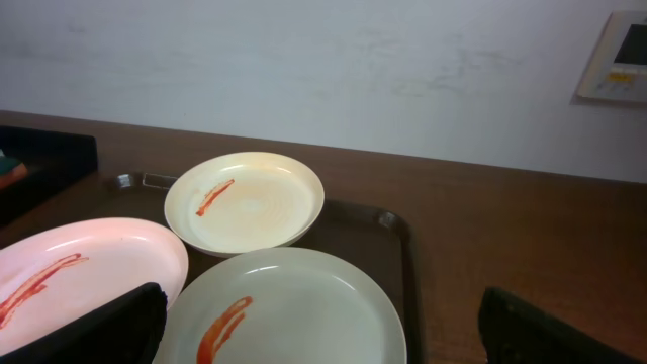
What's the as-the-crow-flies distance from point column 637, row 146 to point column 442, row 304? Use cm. 51.8 centimetres.
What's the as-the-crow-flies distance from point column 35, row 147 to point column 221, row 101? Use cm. 29.8 centimetres.
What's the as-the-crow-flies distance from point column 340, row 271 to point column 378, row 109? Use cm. 35.7 centimetres.
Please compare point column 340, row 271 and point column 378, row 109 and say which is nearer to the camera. Point column 340, row 271.
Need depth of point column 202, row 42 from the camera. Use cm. 57.3 centimetres.
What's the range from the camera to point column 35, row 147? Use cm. 50.7 centimetres.
